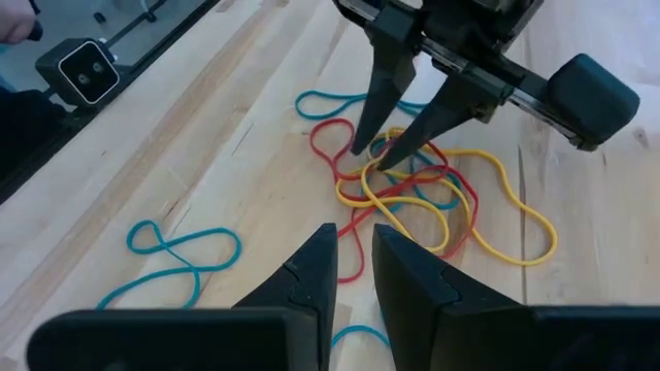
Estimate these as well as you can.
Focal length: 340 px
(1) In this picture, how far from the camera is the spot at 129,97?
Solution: About 324 millimetres.
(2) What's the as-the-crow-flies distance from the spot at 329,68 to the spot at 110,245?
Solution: Somewhere around 236 millimetres.
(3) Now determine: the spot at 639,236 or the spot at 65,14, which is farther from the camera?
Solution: It would be the spot at 65,14.
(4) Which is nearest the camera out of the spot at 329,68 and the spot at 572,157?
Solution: The spot at 572,157 is closest.
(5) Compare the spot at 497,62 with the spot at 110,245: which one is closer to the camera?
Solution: Looks like the spot at 497,62.
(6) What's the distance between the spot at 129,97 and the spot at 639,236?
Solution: That's roughly 415 millimetres.
